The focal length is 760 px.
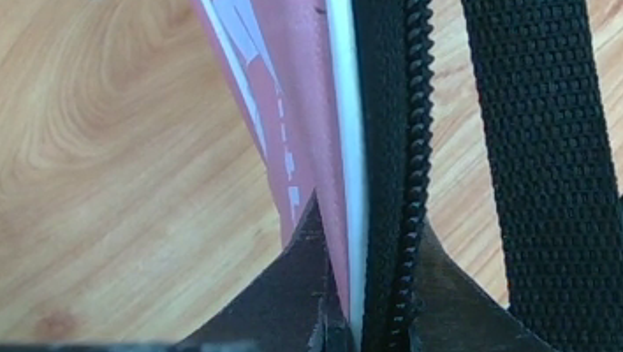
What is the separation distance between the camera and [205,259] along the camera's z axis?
0.975 feet

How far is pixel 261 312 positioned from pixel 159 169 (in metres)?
0.214

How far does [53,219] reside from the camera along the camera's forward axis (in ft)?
0.962

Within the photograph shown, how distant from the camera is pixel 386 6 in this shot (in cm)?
8.7

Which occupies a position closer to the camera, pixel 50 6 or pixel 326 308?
pixel 326 308

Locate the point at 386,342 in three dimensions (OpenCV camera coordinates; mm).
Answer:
(9, 18, 86)

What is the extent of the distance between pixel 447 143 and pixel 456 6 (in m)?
0.055

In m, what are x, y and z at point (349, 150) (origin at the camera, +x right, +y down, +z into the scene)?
(0.005, -0.003, 0.089)

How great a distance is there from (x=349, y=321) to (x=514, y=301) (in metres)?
0.034

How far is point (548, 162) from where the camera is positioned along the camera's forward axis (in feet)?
0.352

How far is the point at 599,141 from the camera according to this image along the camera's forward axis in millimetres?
107

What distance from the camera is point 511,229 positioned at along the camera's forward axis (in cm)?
11.0

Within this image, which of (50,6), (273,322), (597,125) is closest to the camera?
(273,322)

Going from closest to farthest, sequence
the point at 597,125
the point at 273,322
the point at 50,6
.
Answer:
the point at 273,322 → the point at 597,125 → the point at 50,6

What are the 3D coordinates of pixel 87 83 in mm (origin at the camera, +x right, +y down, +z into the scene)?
(-83, -35, 291)

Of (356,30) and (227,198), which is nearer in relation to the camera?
(356,30)

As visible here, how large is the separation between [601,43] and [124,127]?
0.633 feet

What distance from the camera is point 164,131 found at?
0.963 ft

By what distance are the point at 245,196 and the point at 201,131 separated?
1.18 inches

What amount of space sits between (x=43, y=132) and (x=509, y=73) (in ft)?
0.738

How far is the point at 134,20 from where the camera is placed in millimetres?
290

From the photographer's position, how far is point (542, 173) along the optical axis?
0.353ft

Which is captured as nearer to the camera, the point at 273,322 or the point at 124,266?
the point at 273,322
